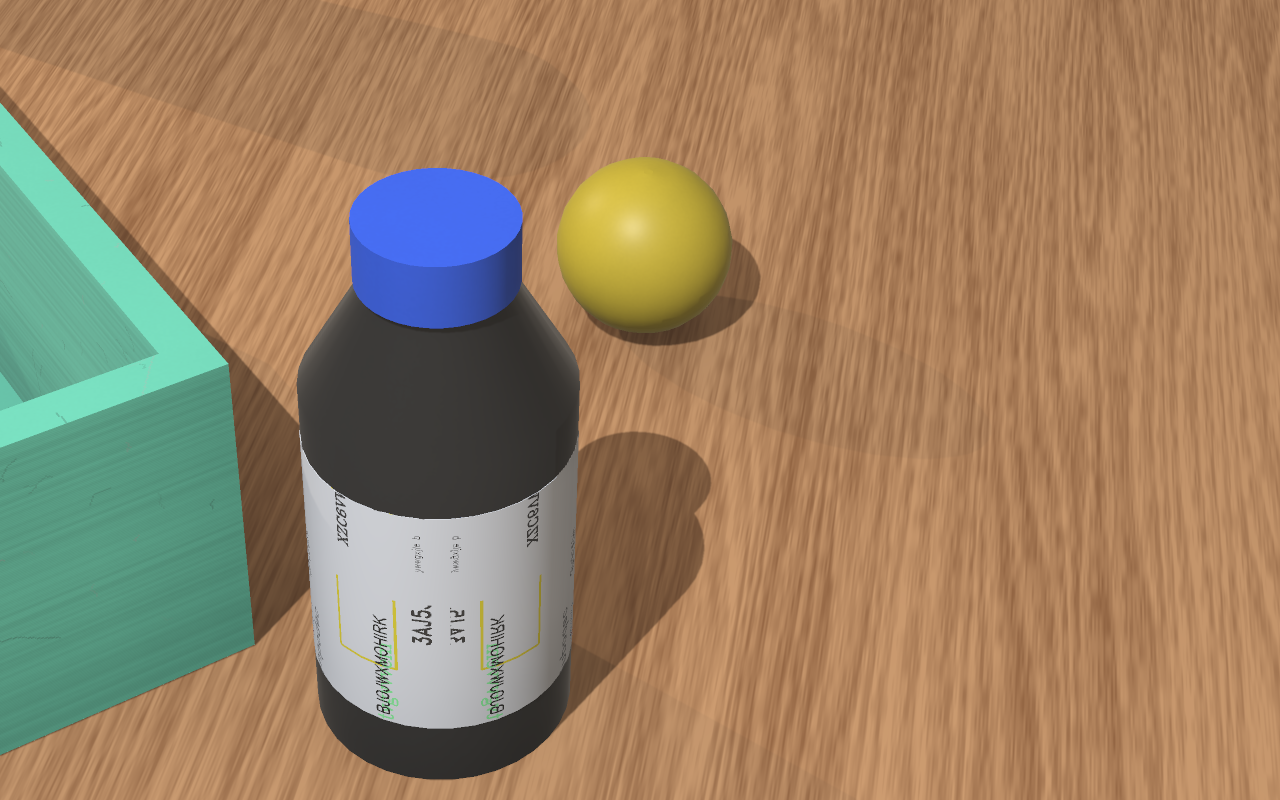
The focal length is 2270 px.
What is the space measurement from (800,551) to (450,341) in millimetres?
137

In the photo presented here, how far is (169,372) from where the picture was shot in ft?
1.389

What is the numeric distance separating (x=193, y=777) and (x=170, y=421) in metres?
0.073

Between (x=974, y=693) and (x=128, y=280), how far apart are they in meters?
0.192

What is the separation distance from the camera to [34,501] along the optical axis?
1.367 feet

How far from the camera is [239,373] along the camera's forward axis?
0.543 metres

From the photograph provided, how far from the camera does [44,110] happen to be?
0.628 metres

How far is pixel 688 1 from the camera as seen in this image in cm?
68.9

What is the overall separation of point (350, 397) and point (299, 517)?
11.3 cm

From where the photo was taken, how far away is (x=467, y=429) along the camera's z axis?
39.6 centimetres

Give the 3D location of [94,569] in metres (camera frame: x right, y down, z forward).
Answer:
(-0.105, 0.032, 0.435)

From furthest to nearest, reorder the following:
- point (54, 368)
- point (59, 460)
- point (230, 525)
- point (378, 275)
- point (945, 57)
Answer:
point (945, 57) → point (54, 368) → point (230, 525) → point (59, 460) → point (378, 275)

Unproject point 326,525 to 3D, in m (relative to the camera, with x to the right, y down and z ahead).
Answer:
(-0.058, 0.023, 0.417)

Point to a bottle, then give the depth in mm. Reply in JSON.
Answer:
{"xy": [440, 486], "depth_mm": 399}

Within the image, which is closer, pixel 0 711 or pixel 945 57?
pixel 0 711

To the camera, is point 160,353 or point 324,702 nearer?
point 160,353

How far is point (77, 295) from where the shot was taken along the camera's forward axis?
45.9 cm

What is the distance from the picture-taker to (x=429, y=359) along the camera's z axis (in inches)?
15.46
